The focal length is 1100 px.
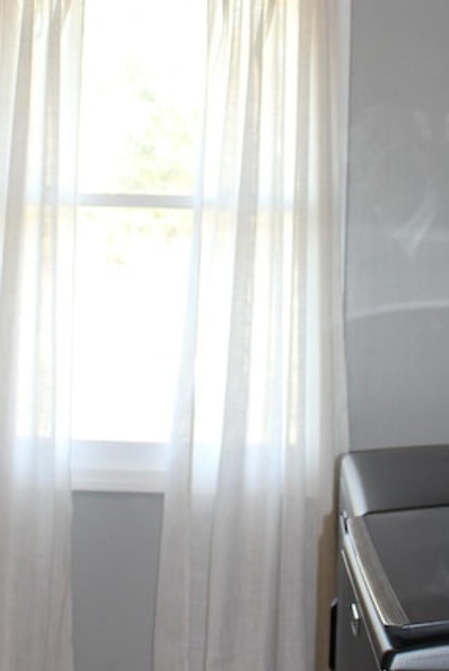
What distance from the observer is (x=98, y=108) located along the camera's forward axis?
295cm

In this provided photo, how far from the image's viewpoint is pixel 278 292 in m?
2.76

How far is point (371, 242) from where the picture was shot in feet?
9.32

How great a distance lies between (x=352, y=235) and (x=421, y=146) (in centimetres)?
30

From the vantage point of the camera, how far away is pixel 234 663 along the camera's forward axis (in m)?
2.82

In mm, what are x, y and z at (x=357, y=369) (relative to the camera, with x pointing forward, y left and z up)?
(2867, -343, -85)

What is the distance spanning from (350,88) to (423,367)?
2.46ft

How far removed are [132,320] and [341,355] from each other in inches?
23.4

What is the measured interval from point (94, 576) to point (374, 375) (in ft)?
2.90

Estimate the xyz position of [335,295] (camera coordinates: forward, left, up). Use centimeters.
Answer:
(276, -28, 10)

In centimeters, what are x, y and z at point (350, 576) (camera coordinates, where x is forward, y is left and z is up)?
(172, -19, -36)

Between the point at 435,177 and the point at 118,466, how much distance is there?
1111mm

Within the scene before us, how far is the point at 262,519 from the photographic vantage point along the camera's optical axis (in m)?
2.81

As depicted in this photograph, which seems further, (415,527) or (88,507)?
(88,507)

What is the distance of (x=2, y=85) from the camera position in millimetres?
2796

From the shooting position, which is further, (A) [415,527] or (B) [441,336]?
(B) [441,336]

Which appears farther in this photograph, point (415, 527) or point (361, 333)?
point (361, 333)

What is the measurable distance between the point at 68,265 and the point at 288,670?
44.5 inches

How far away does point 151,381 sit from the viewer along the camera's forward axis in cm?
301

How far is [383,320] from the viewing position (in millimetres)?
2852

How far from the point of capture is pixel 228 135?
9.03 feet
